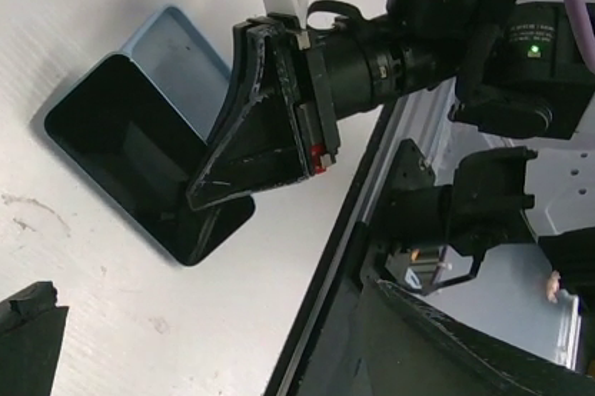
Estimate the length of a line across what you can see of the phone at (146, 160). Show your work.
True span ≈ 15.2 cm
Edges: (78, 84), (221, 243)
Apparent span = √((221 − 78)² + (243 − 84)²) = 214 px
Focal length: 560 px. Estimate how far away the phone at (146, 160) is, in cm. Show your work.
Distance = focal length × true span ÷ apparent span = 560 × 15.2 ÷ 214 = 39.8 cm
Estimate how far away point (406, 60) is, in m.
0.358
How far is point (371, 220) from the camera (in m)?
0.579
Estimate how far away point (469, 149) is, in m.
0.751
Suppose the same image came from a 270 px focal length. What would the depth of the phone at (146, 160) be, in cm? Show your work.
Distance = focal length × true span ÷ apparent span = 270 × 15.2 ÷ 214 = 19.2 cm
